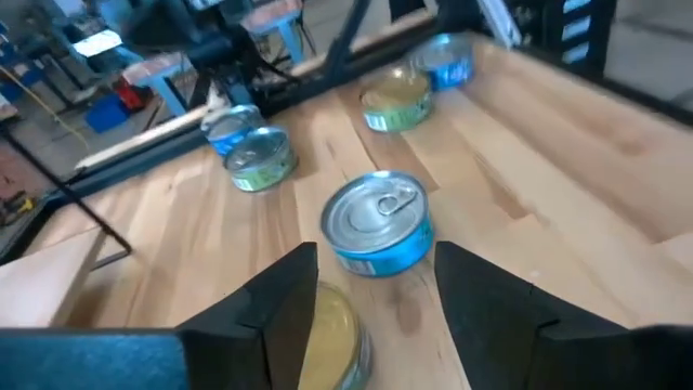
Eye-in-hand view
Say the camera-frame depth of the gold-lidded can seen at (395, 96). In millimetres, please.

Estimated at 396 mm.

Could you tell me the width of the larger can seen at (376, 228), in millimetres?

It's about 77 mm across.

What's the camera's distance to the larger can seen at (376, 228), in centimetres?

Around 25.7 cm.

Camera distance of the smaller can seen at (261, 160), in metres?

0.390 m, roughly.

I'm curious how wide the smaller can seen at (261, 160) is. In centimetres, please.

Close to 7.4 cm.

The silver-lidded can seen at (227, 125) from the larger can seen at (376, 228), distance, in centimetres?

Best guess: 33.4 cm.

